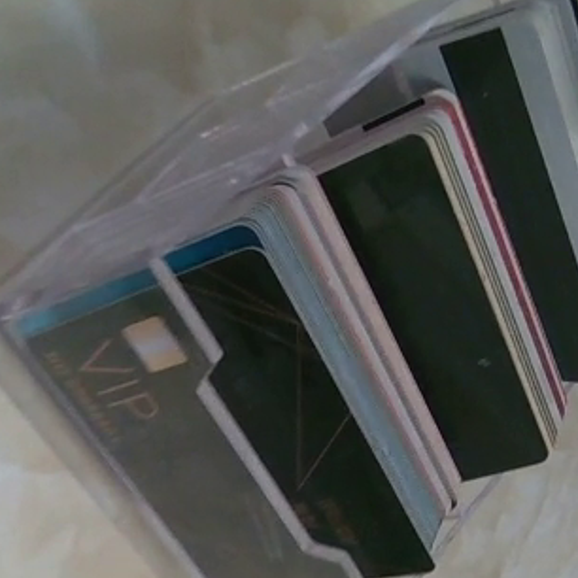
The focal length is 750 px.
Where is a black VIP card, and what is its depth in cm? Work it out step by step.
Pixel: (388, 197)
Edges: (396, 334), (486, 291)
Span in the image = √((486 - 396)² + (334 - 291)²) = 100 px
Actual span ≈ 1.9 cm
Depth = focal length · actual span / span in the image = 750 · 1.9 / 100 = 14.2 cm
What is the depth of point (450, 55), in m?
0.141
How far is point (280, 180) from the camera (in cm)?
12.8
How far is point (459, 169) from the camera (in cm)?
13.9
